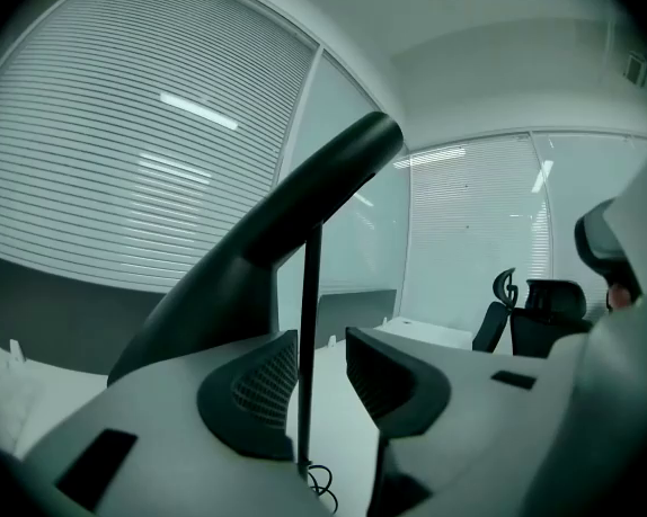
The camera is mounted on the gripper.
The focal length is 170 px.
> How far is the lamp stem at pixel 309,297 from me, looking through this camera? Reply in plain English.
The distance from the camera to the lamp stem at pixel 309,297 is 4.8 inches.
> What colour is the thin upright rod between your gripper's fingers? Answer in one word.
Black
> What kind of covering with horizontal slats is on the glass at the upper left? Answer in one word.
Blinds
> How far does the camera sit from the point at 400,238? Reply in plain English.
The distance from the camera to the point at 400,238 comes out to 50.0 inches.
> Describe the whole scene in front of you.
You are in a bright room with glass partitions, some of them covered by horizontal blinds, and light strips reflected in the glass. Your gripper's two fingers are on either side of a thin dark upright rod, with a thick dark bar slanting across the view above it. White surfaces lie below, and dark office seating is visible in the background on the right.
